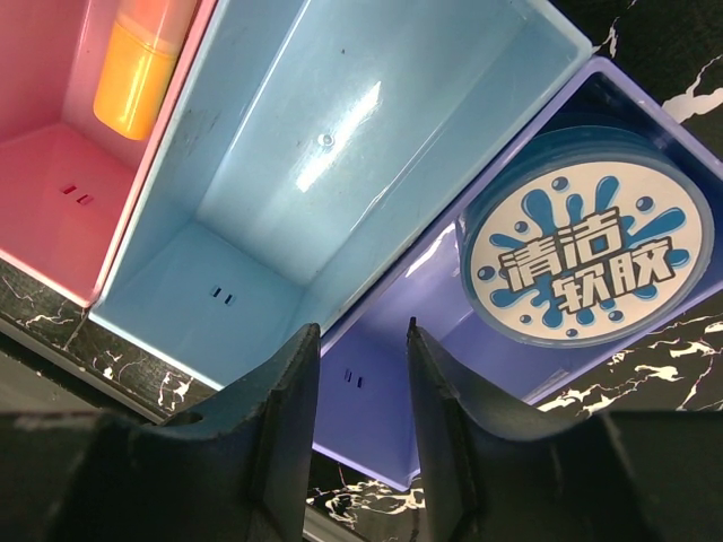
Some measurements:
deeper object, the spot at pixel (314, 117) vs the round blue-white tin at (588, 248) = spot at pixel (314, 117)
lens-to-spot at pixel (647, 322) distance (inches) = 5
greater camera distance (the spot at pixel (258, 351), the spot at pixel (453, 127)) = spot at pixel (258, 351)
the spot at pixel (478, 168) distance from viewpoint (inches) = 4
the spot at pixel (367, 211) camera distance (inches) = 8
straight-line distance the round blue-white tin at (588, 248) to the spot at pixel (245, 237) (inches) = 6
